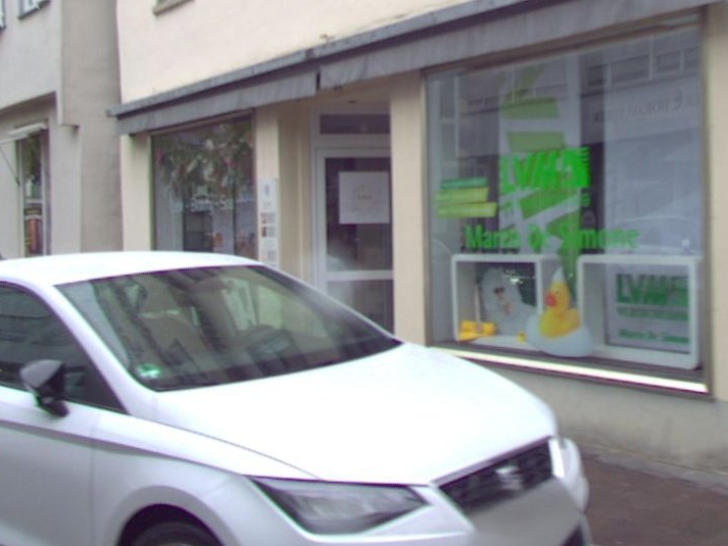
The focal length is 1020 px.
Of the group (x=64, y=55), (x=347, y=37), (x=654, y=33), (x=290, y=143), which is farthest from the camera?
(x=64, y=55)

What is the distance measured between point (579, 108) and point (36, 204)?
11.3 meters

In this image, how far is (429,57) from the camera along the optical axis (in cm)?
736

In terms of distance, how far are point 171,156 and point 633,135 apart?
7027 millimetres

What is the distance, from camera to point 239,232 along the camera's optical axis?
44.3 ft

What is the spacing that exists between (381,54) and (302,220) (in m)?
2.52

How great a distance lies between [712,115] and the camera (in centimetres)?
553

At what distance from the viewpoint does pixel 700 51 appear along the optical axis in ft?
20.4

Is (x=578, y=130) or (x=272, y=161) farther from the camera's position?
(x=272, y=161)

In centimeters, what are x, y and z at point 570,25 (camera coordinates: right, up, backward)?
(126, 147, -611)

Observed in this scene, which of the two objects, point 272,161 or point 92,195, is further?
point 92,195

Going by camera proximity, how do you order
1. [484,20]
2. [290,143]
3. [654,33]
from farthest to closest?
[290,143], [484,20], [654,33]

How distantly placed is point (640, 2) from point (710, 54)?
528mm

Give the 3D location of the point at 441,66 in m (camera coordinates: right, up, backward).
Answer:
(0.59, 1.50, -7.59)

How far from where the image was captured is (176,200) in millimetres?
12868

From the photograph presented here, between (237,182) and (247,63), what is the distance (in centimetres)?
142

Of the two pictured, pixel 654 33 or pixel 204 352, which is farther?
pixel 654 33

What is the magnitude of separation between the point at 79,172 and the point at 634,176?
9.22 metres

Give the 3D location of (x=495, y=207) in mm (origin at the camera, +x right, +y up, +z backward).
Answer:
(943, 458, -7237)

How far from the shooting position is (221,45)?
10822 millimetres

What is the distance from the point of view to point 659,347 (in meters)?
6.64

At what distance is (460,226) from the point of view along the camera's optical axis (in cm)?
806

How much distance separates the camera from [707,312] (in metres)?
5.94
